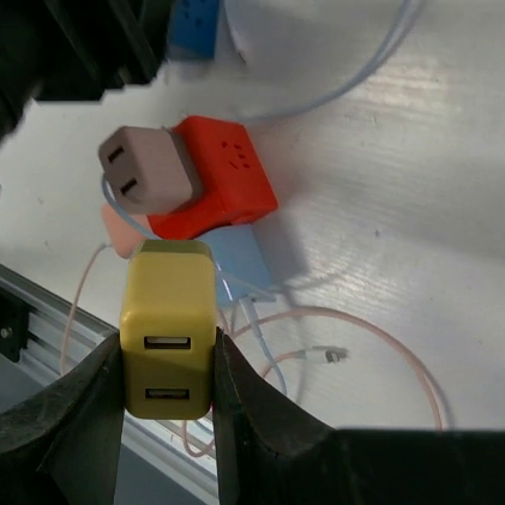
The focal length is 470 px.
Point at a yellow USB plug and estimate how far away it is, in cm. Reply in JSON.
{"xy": [169, 300], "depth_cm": 12.9}
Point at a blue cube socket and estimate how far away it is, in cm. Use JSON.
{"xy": [233, 245], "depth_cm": 27.4}
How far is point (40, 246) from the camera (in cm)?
46.0
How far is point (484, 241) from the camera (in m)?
0.230
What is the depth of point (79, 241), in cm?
42.2
